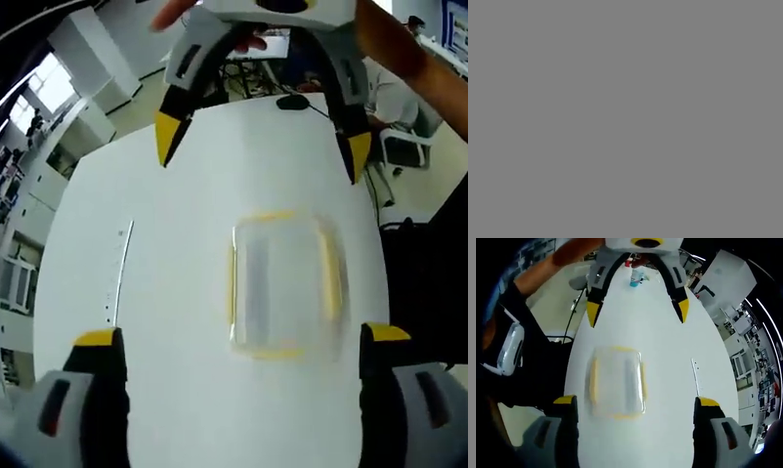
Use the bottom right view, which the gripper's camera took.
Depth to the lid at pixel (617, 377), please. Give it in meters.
0.351 m.

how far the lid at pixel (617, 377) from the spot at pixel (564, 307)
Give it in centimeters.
184.1 cm.

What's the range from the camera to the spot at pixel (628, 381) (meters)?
0.353 m.

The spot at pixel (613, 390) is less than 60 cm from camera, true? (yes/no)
Yes.

